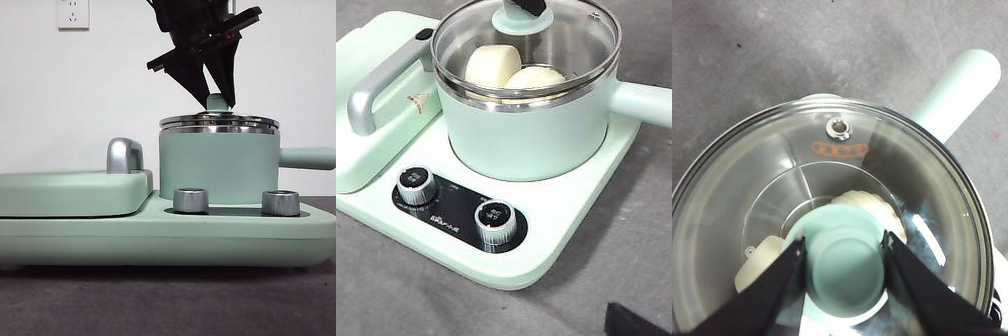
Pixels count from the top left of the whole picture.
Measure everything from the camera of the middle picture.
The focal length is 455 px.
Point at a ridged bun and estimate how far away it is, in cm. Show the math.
Position in the image: (534, 77)
Endpoints: (511, 77), (564, 77)
Size in the image = 564 - 511 = 53 px
Real size ~ 4.5 cm
Depth = focal length * real size / size in the image = 455 * 4.5 / 53 = 38.6 cm
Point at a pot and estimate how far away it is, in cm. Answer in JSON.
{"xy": [540, 131], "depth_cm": 36.1}
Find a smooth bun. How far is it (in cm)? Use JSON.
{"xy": [493, 65], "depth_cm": 40.3}
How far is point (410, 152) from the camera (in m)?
0.457
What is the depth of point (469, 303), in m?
0.401
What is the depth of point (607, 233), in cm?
42.4
